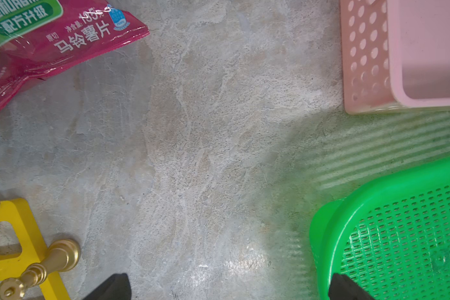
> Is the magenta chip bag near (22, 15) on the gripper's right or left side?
left
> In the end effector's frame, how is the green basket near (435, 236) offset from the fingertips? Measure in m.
right by 0.23, then down by 0.10, then forward by 0.12
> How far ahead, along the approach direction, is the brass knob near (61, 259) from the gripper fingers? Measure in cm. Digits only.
8
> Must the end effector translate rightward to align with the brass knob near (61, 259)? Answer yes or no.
no
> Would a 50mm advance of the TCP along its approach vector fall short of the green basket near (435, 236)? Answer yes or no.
yes
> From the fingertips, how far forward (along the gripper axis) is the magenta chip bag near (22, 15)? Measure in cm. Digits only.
12
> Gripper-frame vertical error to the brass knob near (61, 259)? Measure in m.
down by 0.08
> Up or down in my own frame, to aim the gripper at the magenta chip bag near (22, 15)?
up
